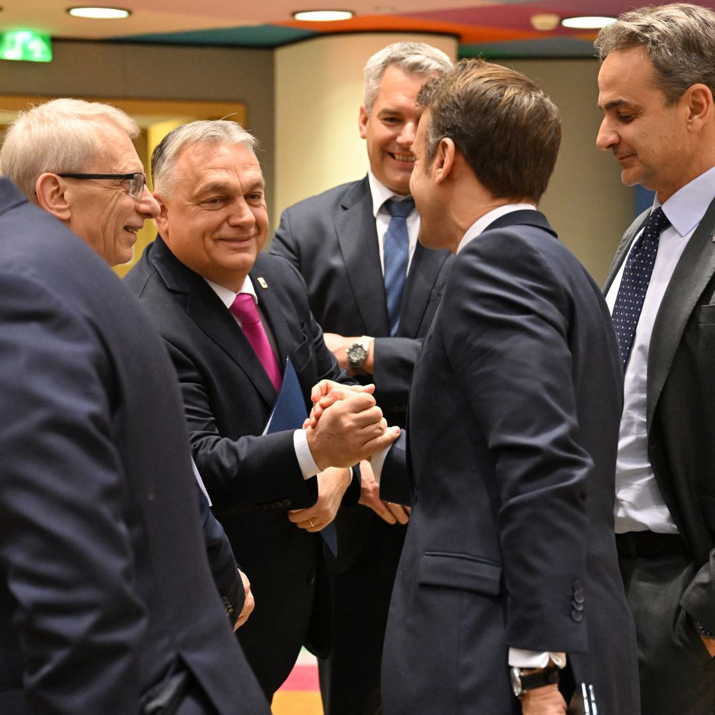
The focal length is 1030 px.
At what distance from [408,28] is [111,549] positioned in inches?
256

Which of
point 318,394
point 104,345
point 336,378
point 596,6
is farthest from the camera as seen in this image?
point 596,6

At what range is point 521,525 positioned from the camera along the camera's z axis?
1.64m

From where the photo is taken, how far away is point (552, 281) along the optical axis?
1.74m

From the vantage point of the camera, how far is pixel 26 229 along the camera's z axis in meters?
1.23

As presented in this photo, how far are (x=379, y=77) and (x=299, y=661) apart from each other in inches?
109

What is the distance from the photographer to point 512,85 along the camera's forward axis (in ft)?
6.18

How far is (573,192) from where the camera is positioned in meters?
8.29

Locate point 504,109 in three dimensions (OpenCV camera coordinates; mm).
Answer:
(267, -450, 1862)

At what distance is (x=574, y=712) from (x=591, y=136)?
717 cm

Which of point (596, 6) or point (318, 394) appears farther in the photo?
point (596, 6)

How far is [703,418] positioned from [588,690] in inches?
31.0

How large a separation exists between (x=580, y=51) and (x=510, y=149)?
659 centimetres

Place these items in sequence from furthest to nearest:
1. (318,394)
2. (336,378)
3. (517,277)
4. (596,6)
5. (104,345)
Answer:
(596,6)
(336,378)
(318,394)
(517,277)
(104,345)

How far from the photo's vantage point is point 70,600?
1070mm

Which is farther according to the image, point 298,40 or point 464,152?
point 298,40

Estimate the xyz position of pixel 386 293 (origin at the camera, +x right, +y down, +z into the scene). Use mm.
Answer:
(89, -192, 3086)

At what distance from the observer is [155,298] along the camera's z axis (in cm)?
235

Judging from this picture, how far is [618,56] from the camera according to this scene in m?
2.45

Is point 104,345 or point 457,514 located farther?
point 457,514

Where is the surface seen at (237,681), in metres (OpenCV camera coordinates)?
(-0.15, 0.41, 1.31)

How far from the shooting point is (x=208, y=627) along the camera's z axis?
4.29 ft

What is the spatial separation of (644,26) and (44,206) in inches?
56.6
